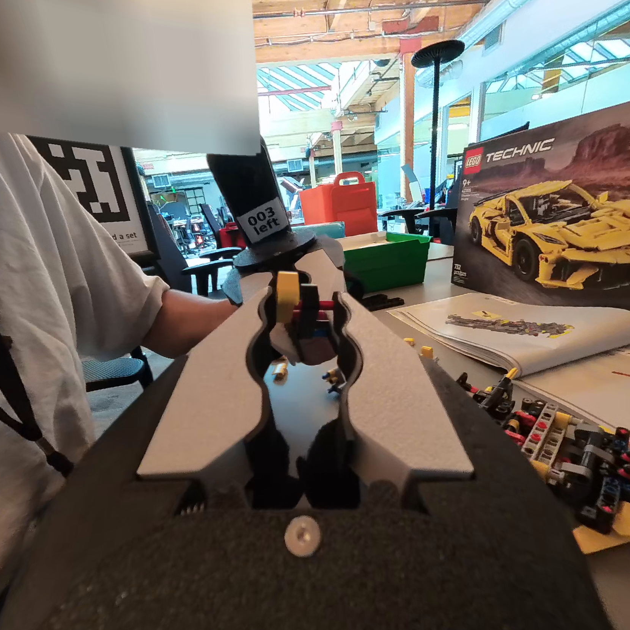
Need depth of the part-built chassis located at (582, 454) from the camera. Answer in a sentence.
Its depth is about 196 mm.

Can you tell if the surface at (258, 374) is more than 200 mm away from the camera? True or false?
False.

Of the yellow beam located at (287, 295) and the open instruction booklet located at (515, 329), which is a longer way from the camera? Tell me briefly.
Looks like the open instruction booklet.

